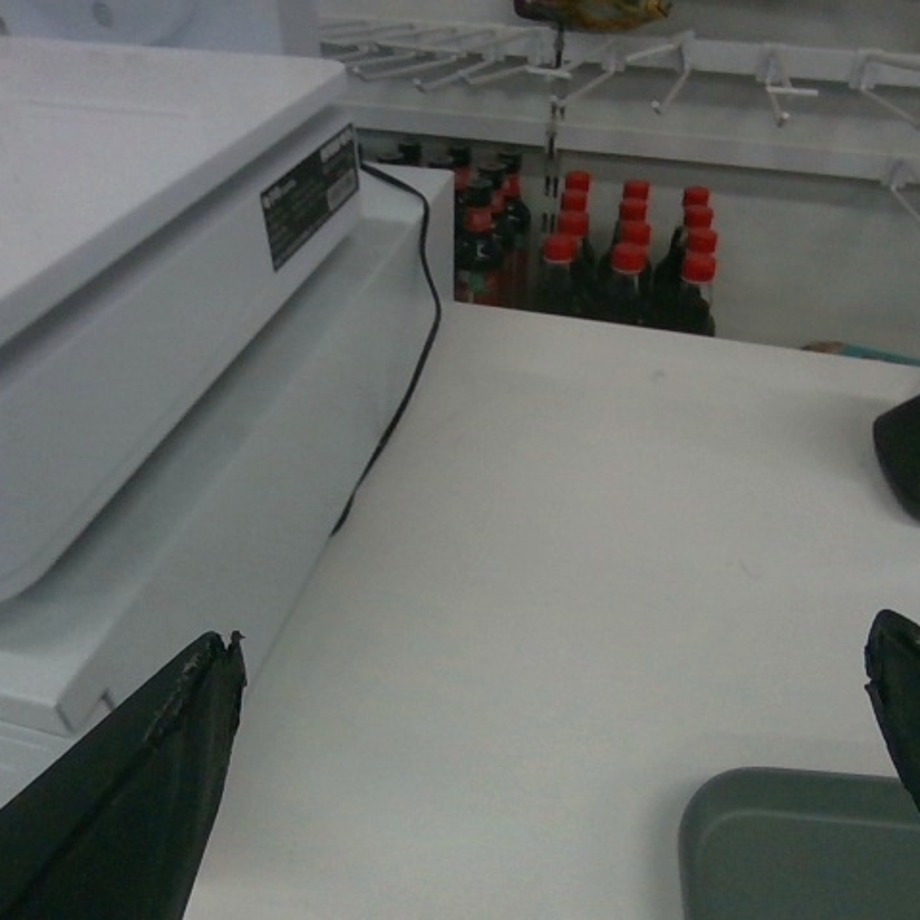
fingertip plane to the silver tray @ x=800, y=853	0.091 metres
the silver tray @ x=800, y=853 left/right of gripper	right
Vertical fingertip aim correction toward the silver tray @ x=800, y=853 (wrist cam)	down
